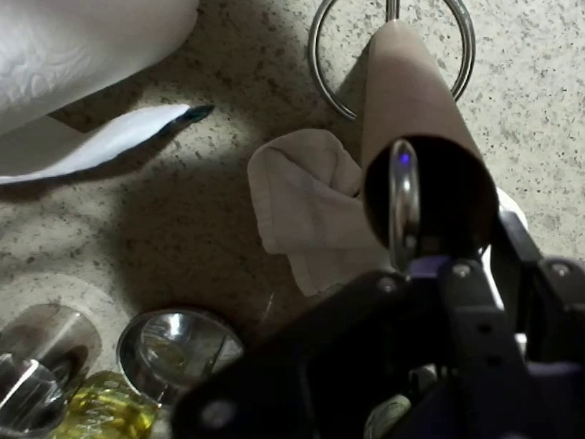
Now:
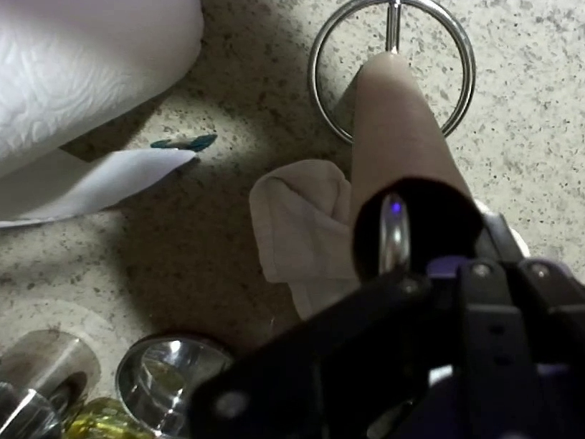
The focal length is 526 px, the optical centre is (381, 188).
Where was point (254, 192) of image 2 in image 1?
[252, 163]
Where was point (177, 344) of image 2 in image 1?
[177, 319]
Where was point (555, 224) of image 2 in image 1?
[552, 193]
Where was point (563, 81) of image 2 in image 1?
[560, 49]
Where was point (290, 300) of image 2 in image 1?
[290, 272]
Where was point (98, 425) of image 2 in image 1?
[100, 397]
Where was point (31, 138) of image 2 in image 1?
[31, 93]
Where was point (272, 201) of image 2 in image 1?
[270, 172]
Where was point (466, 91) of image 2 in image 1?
[467, 59]
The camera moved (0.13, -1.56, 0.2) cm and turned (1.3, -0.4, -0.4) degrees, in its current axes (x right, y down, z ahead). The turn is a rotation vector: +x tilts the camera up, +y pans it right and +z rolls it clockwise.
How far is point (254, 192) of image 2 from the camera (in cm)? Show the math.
Same point in image 1: (252, 163)
Lens distortion: small
Corrected for the turn = (252, 163) rotated by (-1.3, 0.4, 0.4) degrees = (256, 174)
Shift in y = 174 - 192 = -18 px
Pixels from centre = 174 - 188 = -14 px
Depth = (focal length · move down - pixels from centre · move ahead) / shift = (526 · (-1.56) - (-14) · 0.2) / (-18) = (-820.56 - (-2.8)) / (-18) = -817.76 / (-18) = 45.4 cm
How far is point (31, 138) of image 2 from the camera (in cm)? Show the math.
Same point in image 1: (31, 93)
Lens distortion: small
Corrected for the turn = (31, 93) rotated by (-1.3, 0.4, 0.4) degrees = (38, 103)
Shift in y = 103 - 138 = -35 px
Pixels from centre = 103 - 188 = -85 px
Depth = (focal length · move down - pixels from centre · move ahead) / shift = (526 · (-1.56) - (-85) · 0.2) / (-35) = (-820.56 - (-17)) / (-35) = -803.56 / (-35) = 23.0 cm
